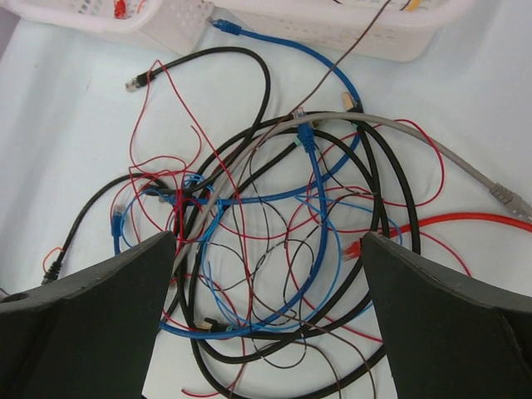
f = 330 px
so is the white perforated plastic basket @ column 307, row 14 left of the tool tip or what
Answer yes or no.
no

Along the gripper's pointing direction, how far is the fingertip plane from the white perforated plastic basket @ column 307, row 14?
18.8 cm

